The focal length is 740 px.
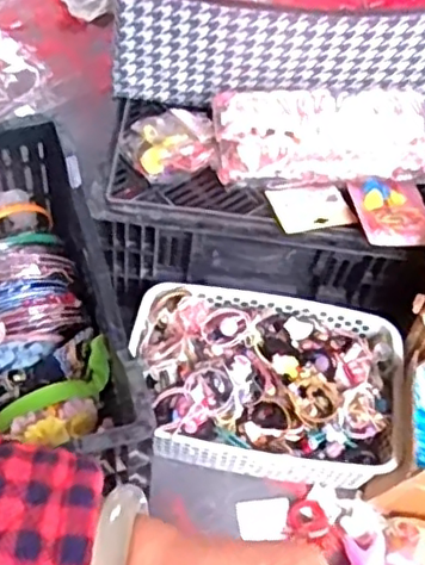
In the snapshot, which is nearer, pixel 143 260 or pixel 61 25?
pixel 143 260

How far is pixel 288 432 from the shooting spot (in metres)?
0.78

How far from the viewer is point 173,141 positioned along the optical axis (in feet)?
2.67

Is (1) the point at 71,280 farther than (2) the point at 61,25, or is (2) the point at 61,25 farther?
(2) the point at 61,25

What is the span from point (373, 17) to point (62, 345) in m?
0.45

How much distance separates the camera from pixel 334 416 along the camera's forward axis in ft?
2.58

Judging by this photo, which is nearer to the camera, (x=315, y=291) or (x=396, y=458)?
(x=396, y=458)

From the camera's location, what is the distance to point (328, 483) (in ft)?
2.75

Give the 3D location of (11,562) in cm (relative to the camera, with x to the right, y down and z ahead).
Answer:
(-7.2, 10.0, 25.8)

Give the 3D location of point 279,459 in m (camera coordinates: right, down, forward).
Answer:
(0.069, 0.185, 0.780)

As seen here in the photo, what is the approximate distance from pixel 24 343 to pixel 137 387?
0.525 feet

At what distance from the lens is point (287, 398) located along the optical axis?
2.604ft

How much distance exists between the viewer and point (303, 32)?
0.77m

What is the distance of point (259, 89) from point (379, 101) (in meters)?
0.13

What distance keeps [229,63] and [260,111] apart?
0.214ft

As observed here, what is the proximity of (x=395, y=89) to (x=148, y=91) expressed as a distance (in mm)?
283

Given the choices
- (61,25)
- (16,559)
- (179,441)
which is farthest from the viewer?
(61,25)

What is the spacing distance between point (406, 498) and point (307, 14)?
0.53m

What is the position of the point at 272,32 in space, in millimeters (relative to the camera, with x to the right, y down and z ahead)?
(62, -261, 774)

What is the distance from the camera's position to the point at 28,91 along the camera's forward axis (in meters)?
1.04

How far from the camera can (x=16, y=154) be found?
0.82m

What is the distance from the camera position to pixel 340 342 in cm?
85.2

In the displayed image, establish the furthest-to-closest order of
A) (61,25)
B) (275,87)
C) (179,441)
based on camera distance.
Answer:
(61,25), (275,87), (179,441)
